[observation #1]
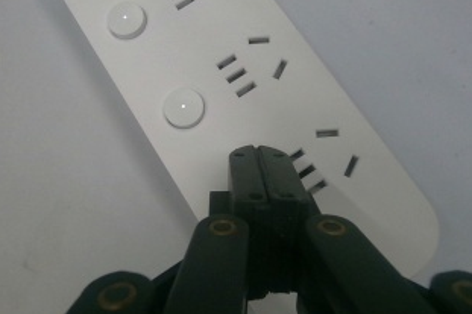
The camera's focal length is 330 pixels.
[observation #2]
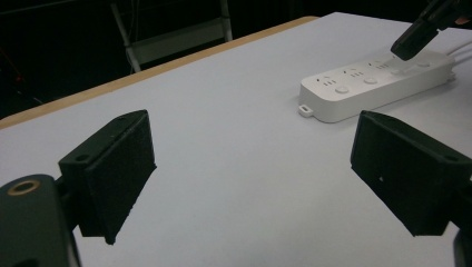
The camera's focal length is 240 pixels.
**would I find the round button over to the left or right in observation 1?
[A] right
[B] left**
B

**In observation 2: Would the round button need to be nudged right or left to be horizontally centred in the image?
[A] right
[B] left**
B

